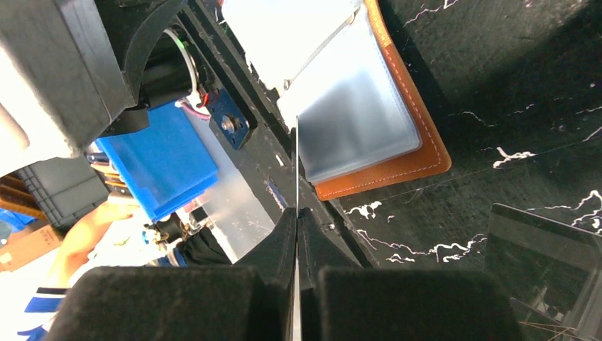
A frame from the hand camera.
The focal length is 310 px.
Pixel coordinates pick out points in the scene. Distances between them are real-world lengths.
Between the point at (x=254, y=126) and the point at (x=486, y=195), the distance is 20.2 cm.
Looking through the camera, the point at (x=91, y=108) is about 7.5 cm away.
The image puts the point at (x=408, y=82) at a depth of 12.9 cm.
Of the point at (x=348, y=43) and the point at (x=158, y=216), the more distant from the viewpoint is the point at (x=158, y=216).
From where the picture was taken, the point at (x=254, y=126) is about 28.5 cm away.
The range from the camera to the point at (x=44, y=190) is 177.0 cm.
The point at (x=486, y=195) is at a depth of 13.7 cm.
